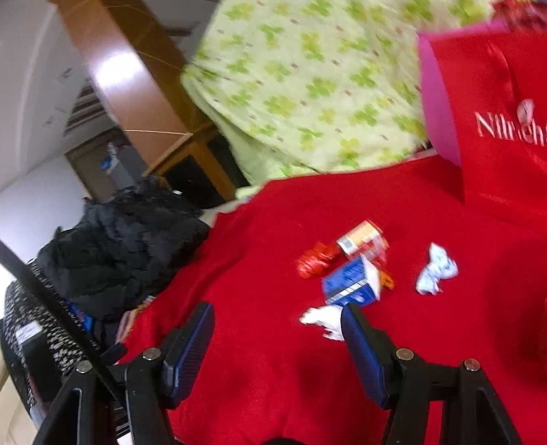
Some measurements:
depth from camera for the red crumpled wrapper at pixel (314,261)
It's about 0.500m away.
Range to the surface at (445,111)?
Approximately 0.454m.
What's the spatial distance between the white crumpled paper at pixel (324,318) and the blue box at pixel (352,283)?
I get 0.071m.
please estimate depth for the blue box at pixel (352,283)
It's roughly 0.368m from the lens.
